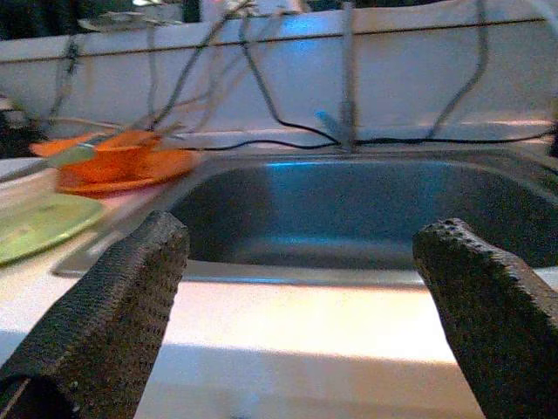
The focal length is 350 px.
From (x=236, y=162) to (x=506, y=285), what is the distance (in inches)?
22.70

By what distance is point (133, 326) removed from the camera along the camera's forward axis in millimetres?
68

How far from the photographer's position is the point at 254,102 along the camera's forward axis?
0.666 metres

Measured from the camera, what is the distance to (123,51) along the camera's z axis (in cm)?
65.6

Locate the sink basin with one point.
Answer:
(348, 218)

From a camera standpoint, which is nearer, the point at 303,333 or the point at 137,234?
the point at 137,234

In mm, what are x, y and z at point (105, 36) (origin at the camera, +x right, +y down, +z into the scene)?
(-320, -313, 651)

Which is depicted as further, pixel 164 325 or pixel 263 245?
pixel 263 245

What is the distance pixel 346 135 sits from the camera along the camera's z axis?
2.008ft

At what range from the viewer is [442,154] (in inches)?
22.83

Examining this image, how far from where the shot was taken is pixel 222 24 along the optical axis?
1.986 feet

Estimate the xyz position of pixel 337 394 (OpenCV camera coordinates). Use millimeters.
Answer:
(34, 106, 193)

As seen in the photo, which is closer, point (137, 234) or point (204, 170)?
point (137, 234)

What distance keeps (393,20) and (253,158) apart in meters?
0.324

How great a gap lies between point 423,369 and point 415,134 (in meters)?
0.544

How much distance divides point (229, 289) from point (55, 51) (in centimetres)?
69.4

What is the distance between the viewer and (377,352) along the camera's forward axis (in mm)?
187

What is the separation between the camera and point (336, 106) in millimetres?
641
